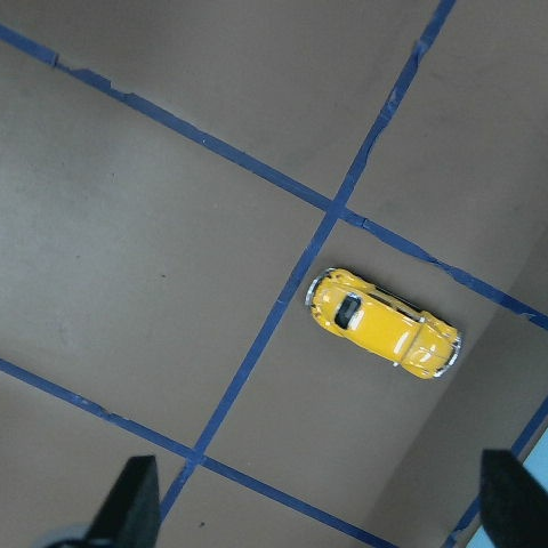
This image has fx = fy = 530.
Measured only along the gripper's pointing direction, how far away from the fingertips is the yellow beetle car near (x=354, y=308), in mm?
Looks like 251 millimetres.
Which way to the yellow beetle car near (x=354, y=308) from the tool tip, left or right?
That's right.
